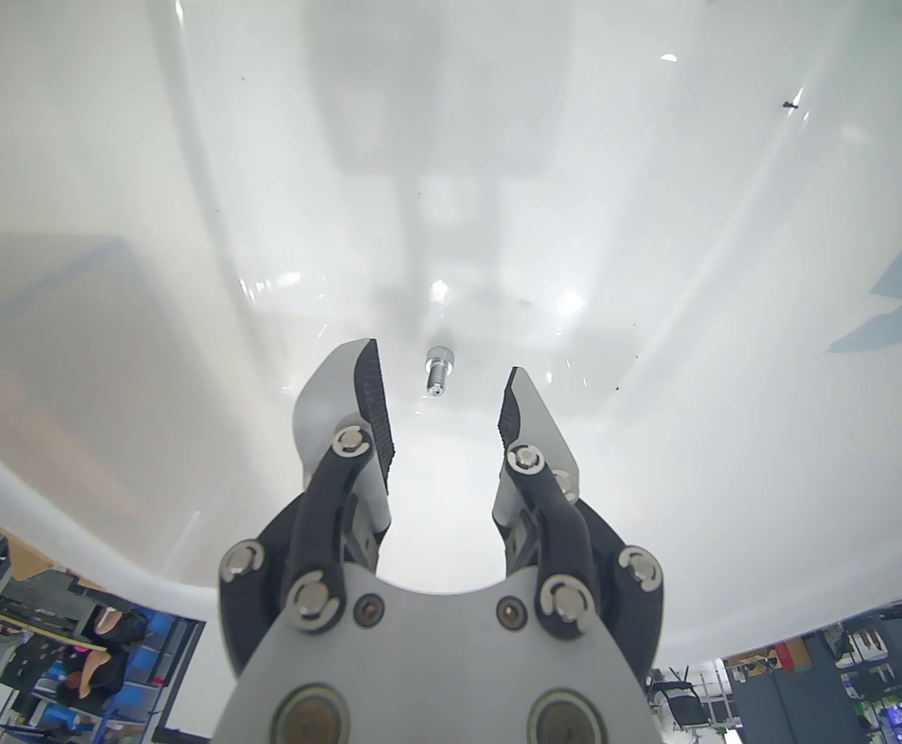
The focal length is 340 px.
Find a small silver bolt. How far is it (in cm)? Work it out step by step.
Pixel: (438, 369)
Opposite edges: (434, 397), (442, 346)
Apparent span = √((442 - 434)² + (397 - 346)²) = 52 px
Real span ≈ 2.3 cm
Depth = focal length · real span / apparent span = 340 · 2.3 / 52 = 15.0 cm
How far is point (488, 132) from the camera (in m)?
0.094
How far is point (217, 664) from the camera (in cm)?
59.2
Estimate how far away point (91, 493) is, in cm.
9.3
